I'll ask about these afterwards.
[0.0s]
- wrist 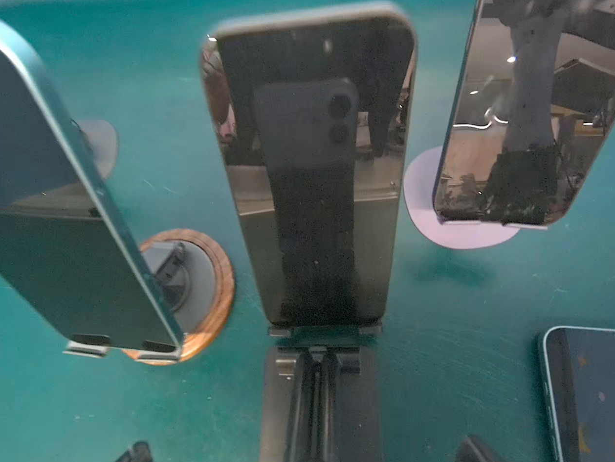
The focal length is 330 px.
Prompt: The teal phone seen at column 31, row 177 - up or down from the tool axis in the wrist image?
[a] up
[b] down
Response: [a] up

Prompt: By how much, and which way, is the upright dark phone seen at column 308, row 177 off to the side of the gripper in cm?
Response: 0.6 centimetres right

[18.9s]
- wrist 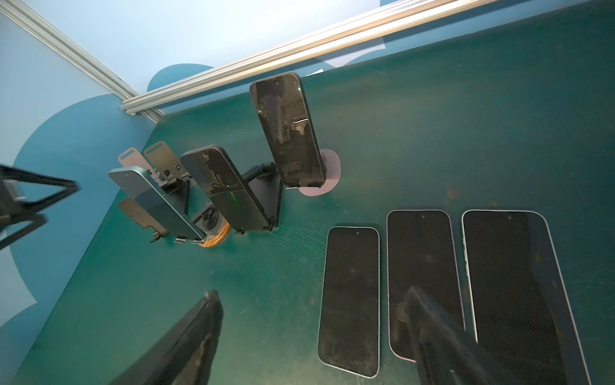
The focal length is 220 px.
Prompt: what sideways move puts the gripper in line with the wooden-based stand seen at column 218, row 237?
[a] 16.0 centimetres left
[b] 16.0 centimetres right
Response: [a] 16.0 centimetres left

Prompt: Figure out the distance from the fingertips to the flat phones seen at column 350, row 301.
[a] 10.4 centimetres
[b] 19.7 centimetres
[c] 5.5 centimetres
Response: [b] 19.7 centimetres

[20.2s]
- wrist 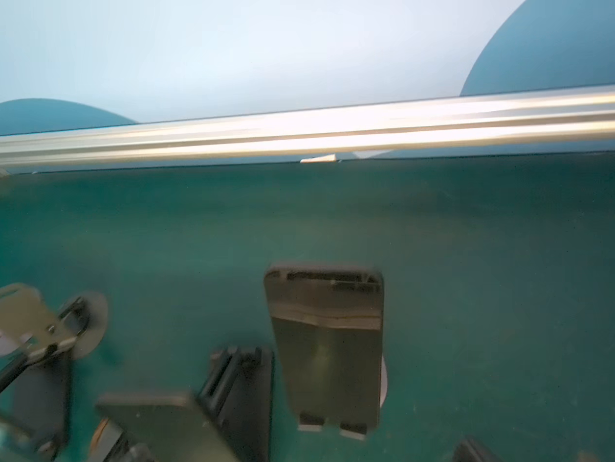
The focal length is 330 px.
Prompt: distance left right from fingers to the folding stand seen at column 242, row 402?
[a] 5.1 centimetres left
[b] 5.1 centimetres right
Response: [a] 5.1 centimetres left

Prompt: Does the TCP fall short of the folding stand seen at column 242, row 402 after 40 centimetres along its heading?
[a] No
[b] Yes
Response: [a] No

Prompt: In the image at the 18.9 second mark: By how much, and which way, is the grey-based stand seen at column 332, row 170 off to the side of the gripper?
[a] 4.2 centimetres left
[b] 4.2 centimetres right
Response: [b] 4.2 centimetres right

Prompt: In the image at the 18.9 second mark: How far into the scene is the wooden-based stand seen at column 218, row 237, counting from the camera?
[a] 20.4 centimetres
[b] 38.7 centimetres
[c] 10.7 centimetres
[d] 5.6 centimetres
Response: [b] 38.7 centimetres

